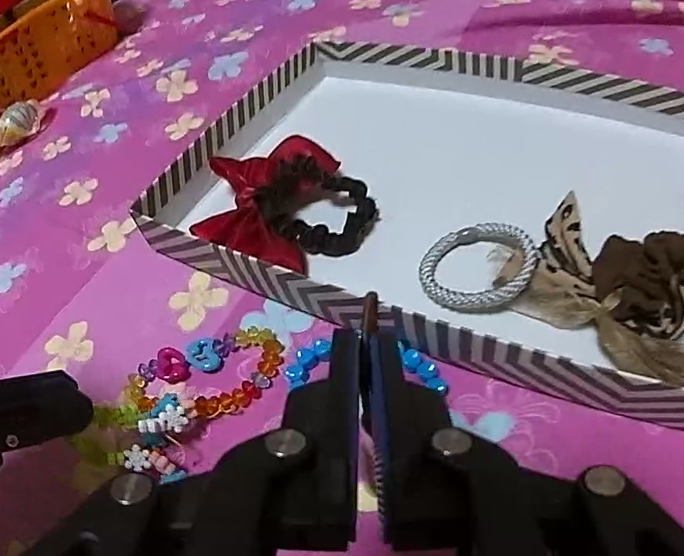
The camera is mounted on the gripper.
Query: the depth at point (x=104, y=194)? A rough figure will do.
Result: ~0.37m
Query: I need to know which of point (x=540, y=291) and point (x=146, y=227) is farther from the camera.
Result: Point (x=146, y=227)
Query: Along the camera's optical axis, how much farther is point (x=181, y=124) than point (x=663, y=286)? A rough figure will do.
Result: ~0.24m
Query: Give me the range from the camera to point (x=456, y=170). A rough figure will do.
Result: ~0.30m
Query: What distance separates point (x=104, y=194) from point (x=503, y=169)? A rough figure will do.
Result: ~0.31m
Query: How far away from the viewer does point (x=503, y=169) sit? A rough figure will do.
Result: ~0.29m
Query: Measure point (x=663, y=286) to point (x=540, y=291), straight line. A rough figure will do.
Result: ~0.06m
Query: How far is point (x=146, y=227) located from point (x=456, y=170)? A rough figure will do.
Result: ~0.20m
